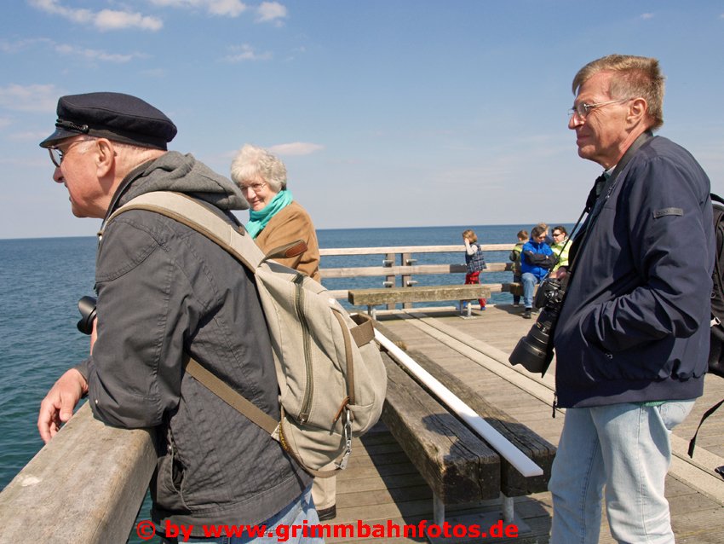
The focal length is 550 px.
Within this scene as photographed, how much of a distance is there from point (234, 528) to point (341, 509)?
2.09 metres

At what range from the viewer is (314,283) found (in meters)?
1.61

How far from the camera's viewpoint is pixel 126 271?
1.24m

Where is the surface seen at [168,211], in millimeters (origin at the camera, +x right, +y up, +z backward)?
(-461, 145, -1318)

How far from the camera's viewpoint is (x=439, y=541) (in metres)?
2.91

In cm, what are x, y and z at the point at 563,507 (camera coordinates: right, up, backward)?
(80, -93, -219)

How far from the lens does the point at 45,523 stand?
91 centimetres

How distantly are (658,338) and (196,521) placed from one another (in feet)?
4.82

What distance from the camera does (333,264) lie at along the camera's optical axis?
70.7 metres

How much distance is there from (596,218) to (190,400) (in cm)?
153

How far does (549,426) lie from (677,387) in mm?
2541

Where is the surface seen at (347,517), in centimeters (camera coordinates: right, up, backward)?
(-9, -144, -325)

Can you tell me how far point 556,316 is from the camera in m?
2.22

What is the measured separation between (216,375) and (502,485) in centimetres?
167

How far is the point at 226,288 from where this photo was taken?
136cm

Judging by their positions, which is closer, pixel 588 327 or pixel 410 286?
pixel 588 327

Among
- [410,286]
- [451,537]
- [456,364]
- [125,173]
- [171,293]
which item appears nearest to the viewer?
[171,293]

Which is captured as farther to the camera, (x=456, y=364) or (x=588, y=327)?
(x=456, y=364)

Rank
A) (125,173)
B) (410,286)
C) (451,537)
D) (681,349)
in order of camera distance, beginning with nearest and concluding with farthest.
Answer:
1. (125,173)
2. (681,349)
3. (451,537)
4. (410,286)

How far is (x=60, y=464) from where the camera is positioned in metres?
1.12

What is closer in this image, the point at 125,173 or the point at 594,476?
the point at 125,173

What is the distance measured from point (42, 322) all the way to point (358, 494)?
65.6 ft

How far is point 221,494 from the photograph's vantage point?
1.40m
